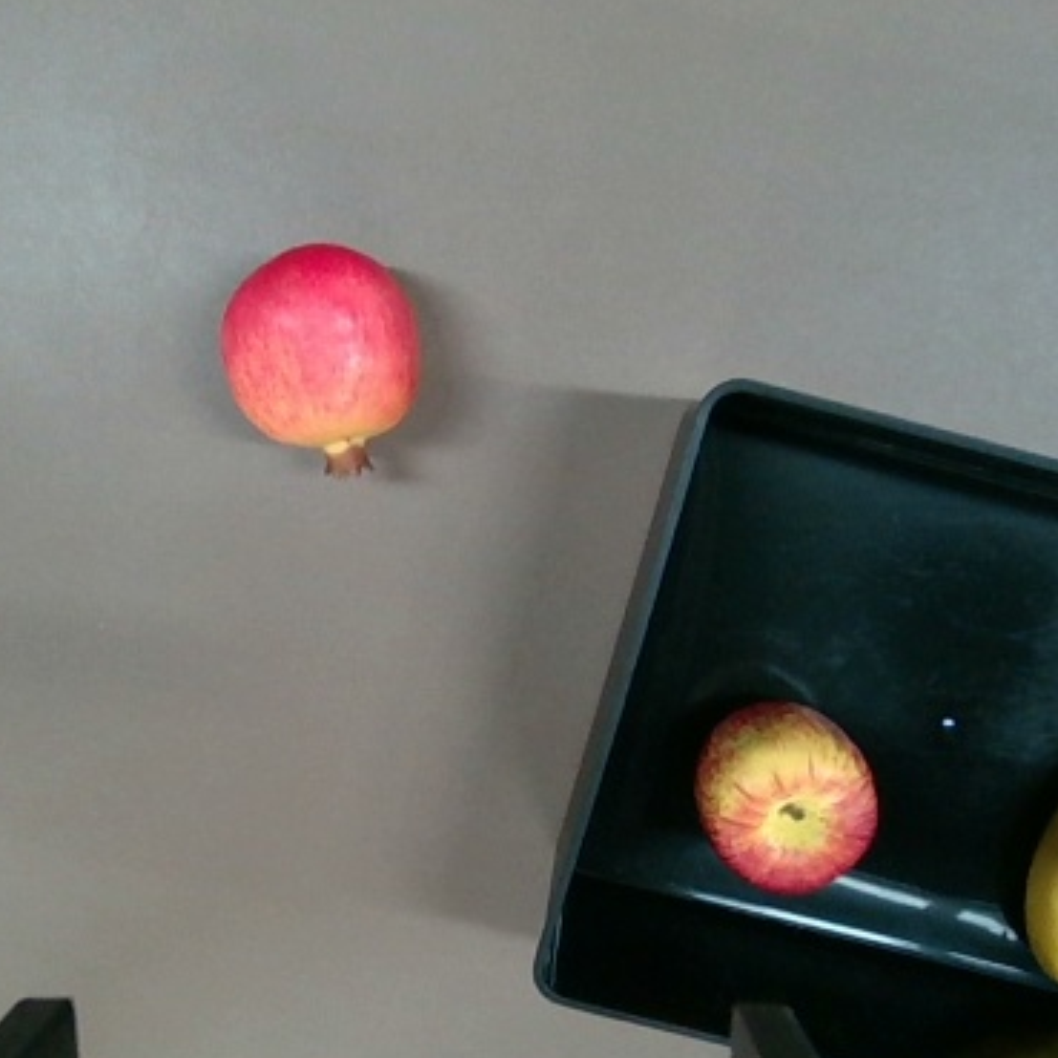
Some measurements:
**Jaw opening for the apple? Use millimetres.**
77 millimetres

